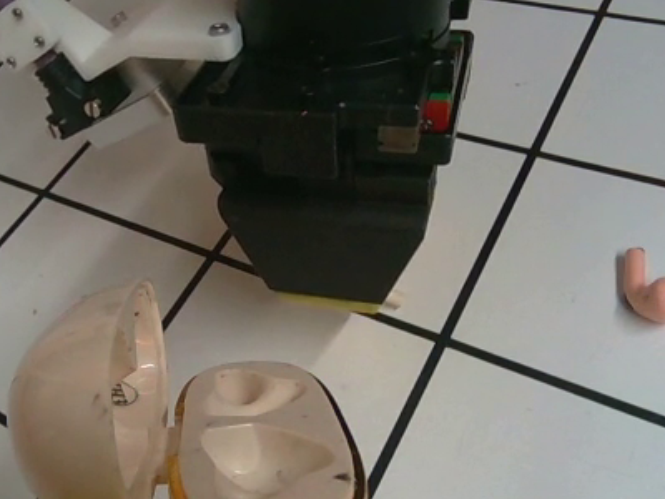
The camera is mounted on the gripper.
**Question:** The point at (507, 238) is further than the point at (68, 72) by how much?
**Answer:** 7 centimeters more distance.

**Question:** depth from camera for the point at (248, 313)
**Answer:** Close to 25 centimeters.

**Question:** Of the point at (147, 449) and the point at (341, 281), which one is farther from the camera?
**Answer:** The point at (341, 281) is farther.

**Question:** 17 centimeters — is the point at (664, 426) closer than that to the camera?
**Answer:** nope

